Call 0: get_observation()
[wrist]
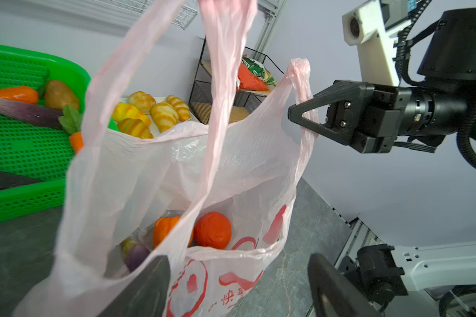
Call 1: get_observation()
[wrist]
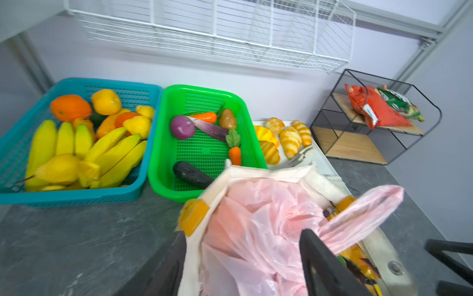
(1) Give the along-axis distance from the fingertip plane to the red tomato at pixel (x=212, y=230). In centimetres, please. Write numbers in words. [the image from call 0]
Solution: twenty centimetres
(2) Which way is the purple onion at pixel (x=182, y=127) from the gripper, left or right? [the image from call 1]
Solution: left
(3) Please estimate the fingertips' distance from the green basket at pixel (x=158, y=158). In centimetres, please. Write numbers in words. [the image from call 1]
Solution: thirty-one centimetres
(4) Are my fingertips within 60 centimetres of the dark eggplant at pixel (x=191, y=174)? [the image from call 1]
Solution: yes
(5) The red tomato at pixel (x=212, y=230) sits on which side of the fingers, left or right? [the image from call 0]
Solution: left
